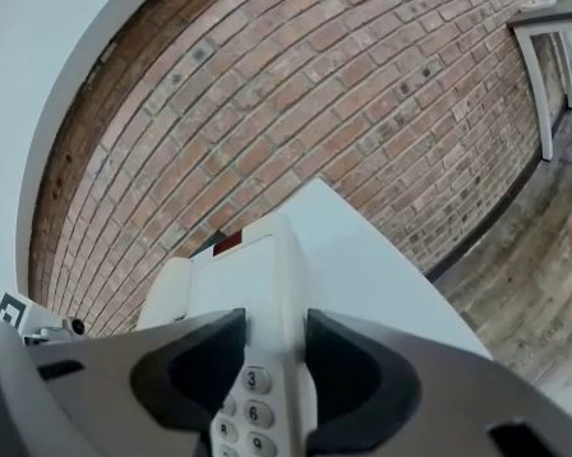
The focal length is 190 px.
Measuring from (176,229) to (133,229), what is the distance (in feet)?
0.56

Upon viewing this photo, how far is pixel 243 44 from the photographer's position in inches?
14.08

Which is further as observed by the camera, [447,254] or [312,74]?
[447,254]

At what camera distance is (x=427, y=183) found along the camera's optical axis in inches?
22.66

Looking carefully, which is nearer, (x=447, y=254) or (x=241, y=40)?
(x=241, y=40)

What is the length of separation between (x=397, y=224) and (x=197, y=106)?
724 millimetres

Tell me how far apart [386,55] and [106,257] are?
117.7cm

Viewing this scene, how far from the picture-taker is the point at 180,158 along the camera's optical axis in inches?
18.62

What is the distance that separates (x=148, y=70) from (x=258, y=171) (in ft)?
1.39

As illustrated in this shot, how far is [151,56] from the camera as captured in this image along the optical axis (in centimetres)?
33.4

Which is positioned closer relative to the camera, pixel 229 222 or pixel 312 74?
pixel 312 74

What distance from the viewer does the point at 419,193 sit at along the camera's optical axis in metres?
0.59

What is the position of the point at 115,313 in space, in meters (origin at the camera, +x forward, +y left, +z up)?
(0.732, 0.845, -0.442)

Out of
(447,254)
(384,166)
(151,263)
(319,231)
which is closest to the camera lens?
(319,231)

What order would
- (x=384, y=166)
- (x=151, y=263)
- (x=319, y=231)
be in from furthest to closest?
(x=151, y=263), (x=384, y=166), (x=319, y=231)

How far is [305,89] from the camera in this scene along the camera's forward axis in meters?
0.43

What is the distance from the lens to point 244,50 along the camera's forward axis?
0.37 metres

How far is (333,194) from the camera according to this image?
398 mm

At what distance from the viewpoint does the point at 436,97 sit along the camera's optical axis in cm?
45.0

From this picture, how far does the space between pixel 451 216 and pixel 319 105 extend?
0.67 metres

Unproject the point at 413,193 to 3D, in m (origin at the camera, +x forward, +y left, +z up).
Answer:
(0.587, -0.430, 0.114)

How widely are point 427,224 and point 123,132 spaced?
1.06 meters

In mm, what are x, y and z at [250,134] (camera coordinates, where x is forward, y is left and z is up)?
(466, 90, 245)
